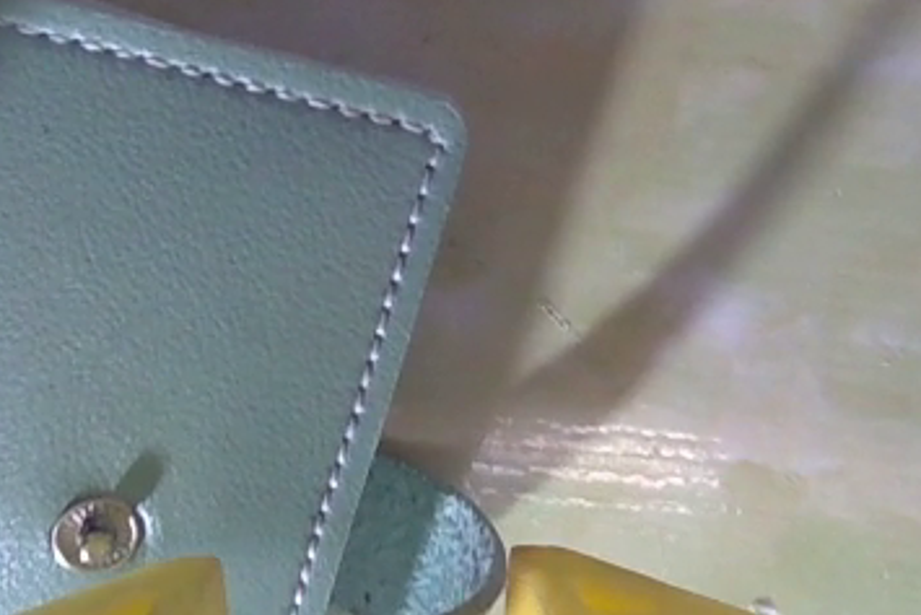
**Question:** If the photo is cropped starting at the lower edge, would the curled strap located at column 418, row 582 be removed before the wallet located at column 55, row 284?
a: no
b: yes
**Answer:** b

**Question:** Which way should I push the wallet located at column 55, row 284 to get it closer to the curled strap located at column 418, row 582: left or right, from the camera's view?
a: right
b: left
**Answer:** a

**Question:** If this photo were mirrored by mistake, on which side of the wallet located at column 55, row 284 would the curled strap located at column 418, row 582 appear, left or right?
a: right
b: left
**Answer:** b

